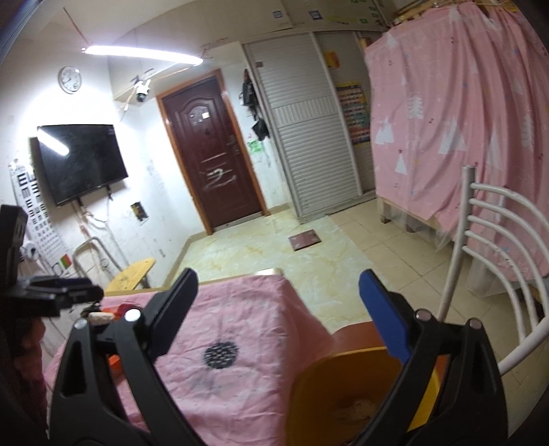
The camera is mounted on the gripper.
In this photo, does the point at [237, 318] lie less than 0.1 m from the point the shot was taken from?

Nope.

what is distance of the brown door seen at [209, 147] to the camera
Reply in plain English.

The camera's distance to the brown door seen at [209, 147] comes out to 2.53 m.

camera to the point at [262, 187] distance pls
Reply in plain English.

Relative to the camera, the point at [262, 187] sits at a depth of 2.74 m.

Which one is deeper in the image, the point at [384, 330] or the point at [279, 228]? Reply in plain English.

Between the point at [279, 228] and the point at [384, 330], the object deeper in the scene is the point at [279, 228].

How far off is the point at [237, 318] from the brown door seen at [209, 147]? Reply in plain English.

From the brown door seen at [209, 147] to the point at [237, 318] it is 2.61 m.

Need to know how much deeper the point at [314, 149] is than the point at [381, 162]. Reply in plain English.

Subtracting the depth of the point at [381, 162] from that of the point at [314, 149] gives 0.54 m.

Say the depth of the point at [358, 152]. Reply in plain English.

In this image, the depth of the point at [358, 152] is roughly 2.14 m.

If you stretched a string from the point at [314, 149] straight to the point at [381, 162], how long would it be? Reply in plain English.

distance from the point at [314, 149] to the point at [381, 162] is roughly 0.74 m

